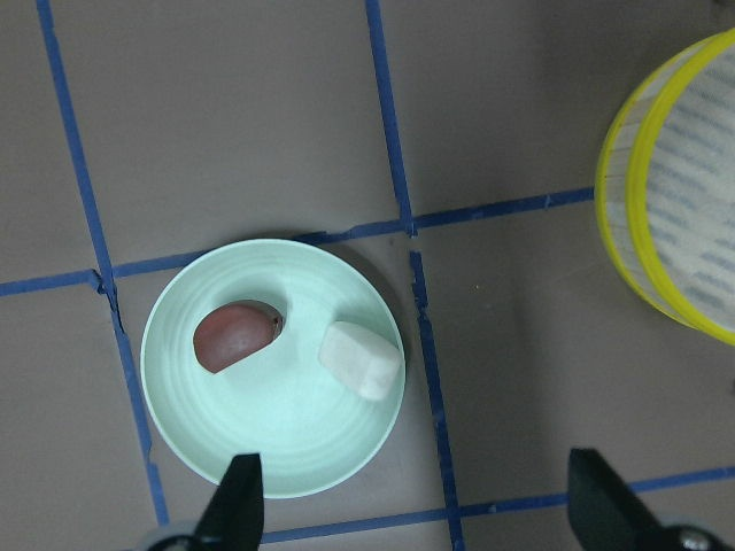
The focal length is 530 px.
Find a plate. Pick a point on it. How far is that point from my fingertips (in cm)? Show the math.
Where the fingertips would meet: at (411, 468), depth ~ 16.0 cm
Plate: at (277, 406), depth ~ 42.9 cm
Ahead = object depth - fingertip depth = 42.9 - 16.0 = 26.9 cm
Right of the fingertips ~ -8.7 cm
Down from the fingertips ~ 4.7 cm
Total distance = sqrt(ahead**2 + right**2 + down**2) = sqrt(26.9**2 + (-8.7)**2 + 4.7**2) = 28.7 cm
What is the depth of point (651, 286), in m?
0.36
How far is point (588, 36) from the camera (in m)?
0.39
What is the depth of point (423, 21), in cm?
38.4
